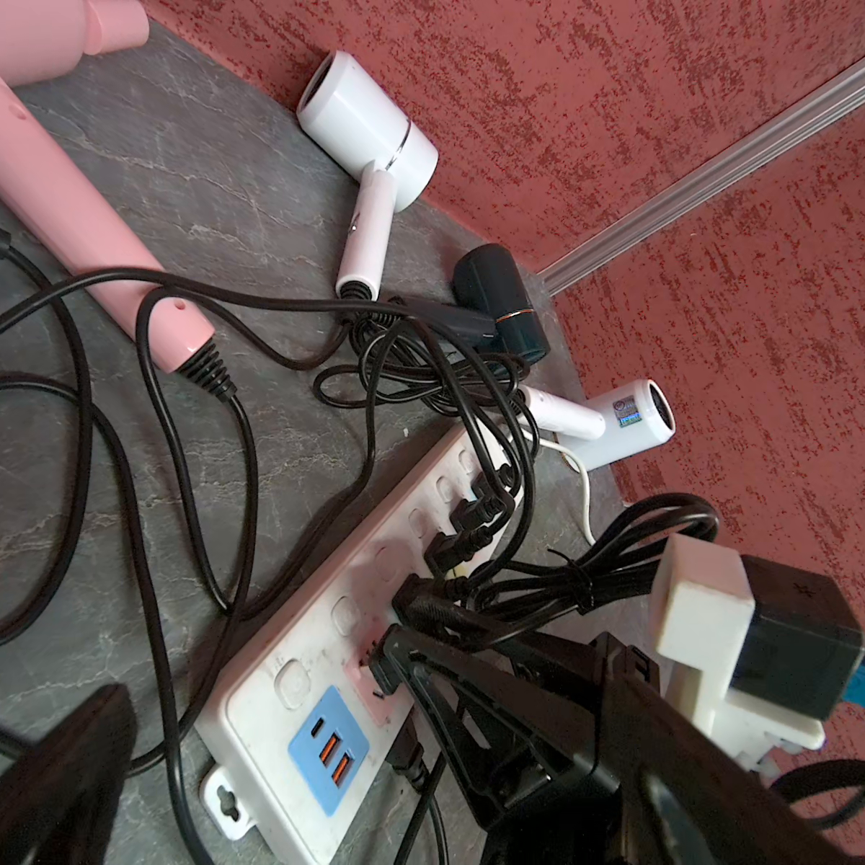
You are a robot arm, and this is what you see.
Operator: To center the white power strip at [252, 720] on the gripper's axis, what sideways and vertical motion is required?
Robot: 0.046 meters left and 0.093 meters down, roughly.
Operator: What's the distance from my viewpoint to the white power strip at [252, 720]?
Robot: Roughly 0.190 meters from the viewpoint.
